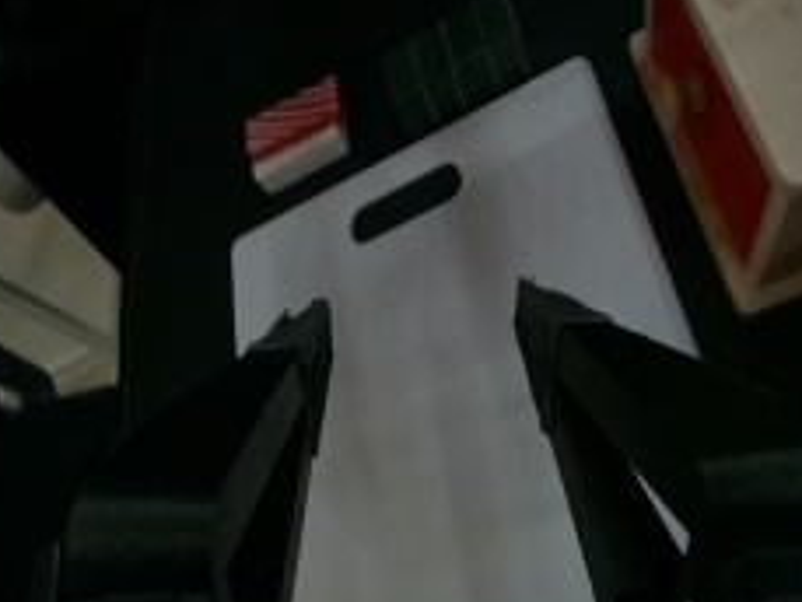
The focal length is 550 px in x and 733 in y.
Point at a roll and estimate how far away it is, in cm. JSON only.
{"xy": [457, 57], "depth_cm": 37.3}
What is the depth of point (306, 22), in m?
0.504
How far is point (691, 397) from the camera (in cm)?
8.6
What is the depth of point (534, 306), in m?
0.131
